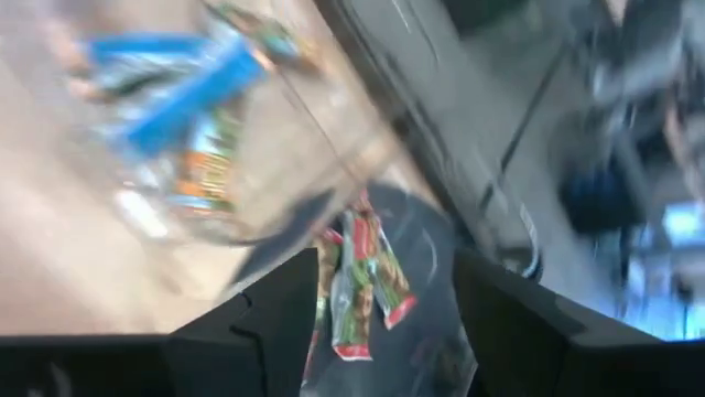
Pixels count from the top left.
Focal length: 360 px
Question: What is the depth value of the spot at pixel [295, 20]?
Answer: 35.3 centimeters.

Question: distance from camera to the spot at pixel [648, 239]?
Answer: 291.0 centimeters.

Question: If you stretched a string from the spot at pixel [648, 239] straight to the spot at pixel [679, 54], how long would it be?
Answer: 142.5 centimeters.

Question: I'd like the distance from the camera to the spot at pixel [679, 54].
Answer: 259.2 centimeters.

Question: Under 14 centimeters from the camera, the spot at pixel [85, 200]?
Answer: No.

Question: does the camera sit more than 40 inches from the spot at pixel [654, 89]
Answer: Yes.

